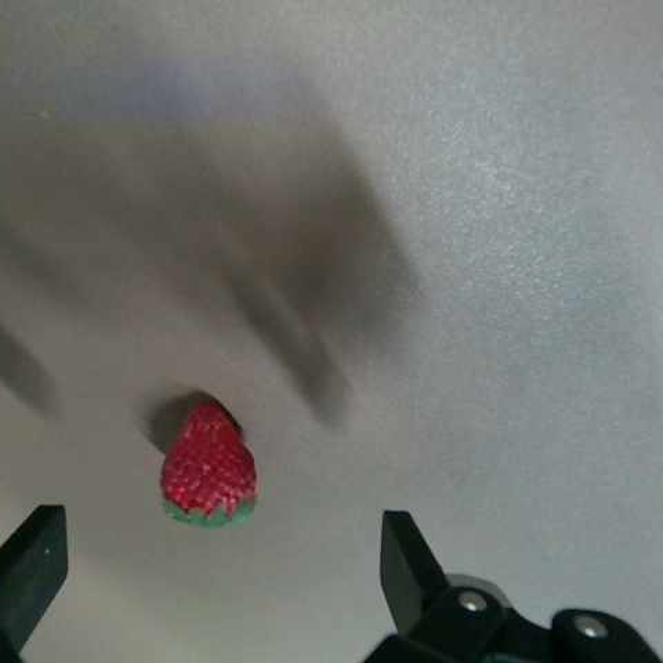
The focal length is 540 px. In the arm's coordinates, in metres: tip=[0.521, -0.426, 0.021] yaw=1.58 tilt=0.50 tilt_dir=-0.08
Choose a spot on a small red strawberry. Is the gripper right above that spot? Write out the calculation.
Small red strawberry: pixel (209, 477)
Where the gripper would land: (225, 530)
Error right in the picture ≈ -0.005 m
Error up in the picture ≈ 0.020 m
Picture right, in the arm's axes = (cos(yaw), sin(yaw)) = (cos(1.58), sin(1.58)) = (-0.009, 1.000)
Picture up, in the arm's axes = (-sin(yaw), cos(yaw)) = (-1.000, -0.009)
Move = error right × picture right + error up × picture up = -0.005 × (-0.009, 1.000) + 0.020 × (-1.000, -0.009) = (-0.020, -0.005) m
New position = tip + move = (0.521, -0.426) + (-0.020, -0.005) = (0.501, -0.431) m
Length of the move = √((-0.020)² + (-0.005)²) = 0.021 m
Lined up (within 0.02 m)? 0.021 ≥ 0.02, so no
